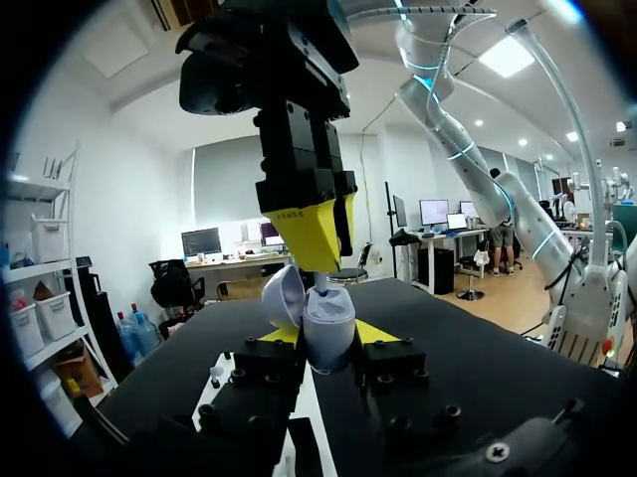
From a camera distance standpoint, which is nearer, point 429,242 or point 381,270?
point 429,242

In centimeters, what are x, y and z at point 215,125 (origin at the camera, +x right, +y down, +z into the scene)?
(-142.7, -148.2, 207.0)

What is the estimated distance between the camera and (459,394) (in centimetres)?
16.2

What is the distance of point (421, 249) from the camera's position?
2535 millimetres

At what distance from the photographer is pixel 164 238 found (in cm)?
216.6

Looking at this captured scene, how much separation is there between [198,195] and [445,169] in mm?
3920

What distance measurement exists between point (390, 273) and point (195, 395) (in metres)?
3.110

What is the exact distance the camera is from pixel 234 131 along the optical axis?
7.823 feet

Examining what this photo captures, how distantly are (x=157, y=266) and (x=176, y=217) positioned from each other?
4.194 ft

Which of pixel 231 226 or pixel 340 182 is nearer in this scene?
pixel 340 182

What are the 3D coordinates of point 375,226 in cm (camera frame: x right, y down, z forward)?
(69.3, -24.3, 301.8)

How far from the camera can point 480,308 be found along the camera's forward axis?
1.601m

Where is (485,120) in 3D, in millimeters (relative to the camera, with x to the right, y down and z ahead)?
(2378, -1852, 2098)

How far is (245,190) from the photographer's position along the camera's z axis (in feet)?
8.881

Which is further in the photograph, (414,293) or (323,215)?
(414,293)

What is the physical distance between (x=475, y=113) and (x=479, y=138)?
44.49 inches

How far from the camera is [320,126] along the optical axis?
0.106m

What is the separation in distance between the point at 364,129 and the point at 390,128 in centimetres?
40.4

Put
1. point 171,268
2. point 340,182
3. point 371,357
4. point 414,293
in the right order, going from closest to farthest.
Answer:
1. point 371,357
2. point 340,182
3. point 414,293
4. point 171,268

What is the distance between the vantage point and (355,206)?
2.967 m

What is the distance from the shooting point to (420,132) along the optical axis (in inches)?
112.37

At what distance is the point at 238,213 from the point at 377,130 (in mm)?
2439

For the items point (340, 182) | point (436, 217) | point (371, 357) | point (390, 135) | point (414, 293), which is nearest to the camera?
point (371, 357)
